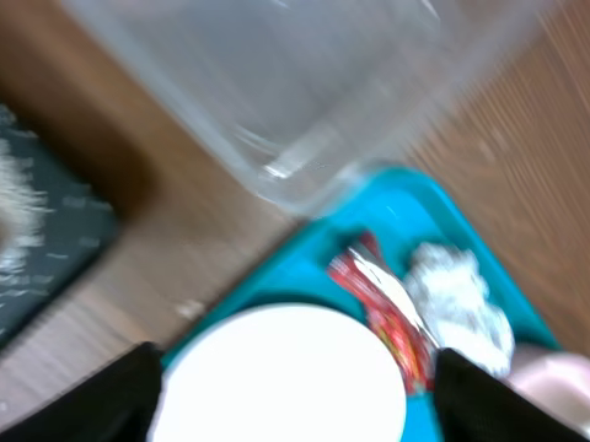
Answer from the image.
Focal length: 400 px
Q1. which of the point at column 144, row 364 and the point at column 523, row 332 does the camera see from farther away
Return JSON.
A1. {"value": "point at column 523, row 332"}

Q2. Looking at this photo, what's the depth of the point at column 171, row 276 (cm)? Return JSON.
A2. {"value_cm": 27.9}

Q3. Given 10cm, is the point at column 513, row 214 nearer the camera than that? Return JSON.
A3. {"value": false}

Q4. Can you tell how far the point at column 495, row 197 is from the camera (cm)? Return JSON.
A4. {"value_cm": 31.7}

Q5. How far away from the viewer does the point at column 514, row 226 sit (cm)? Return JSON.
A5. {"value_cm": 32.6}

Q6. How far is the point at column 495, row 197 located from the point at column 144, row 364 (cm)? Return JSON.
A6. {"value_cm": 30.7}

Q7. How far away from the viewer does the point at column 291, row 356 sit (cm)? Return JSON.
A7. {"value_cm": 29.7}

